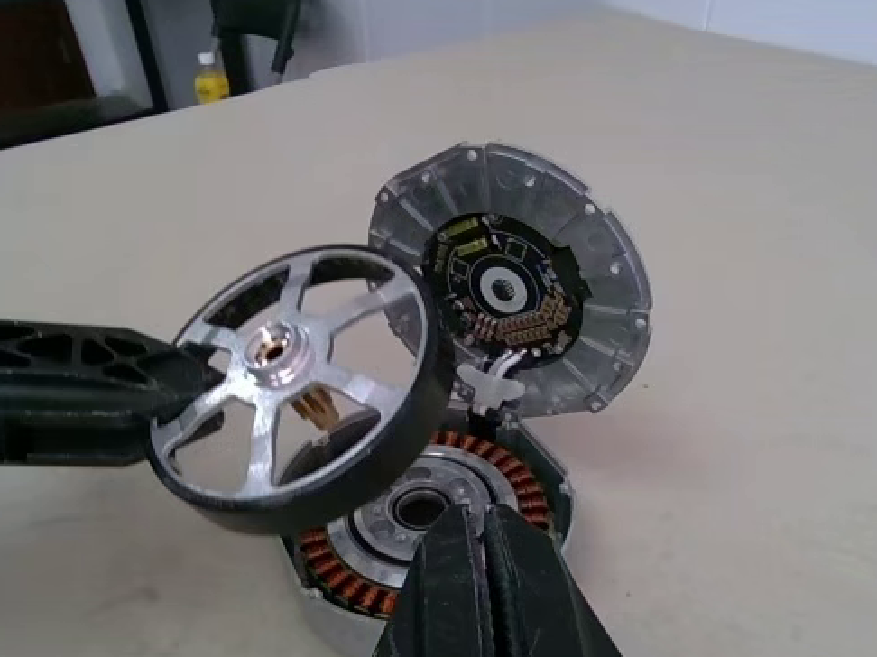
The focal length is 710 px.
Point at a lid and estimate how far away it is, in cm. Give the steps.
Position in the image: (531, 269)
Opposite edges: (448, 150), (596, 410)
Size in pixels = √((596 − 448)² + (410 − 150)²) = 299 px
Physical size ≈ 8.8 cm
Distance from the camera = focal length × physical size / size in pixels = 710 × 8.8 / 299 = 20.9 cm
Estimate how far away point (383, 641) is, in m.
0.074
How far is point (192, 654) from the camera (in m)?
0.215
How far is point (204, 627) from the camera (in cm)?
22.2
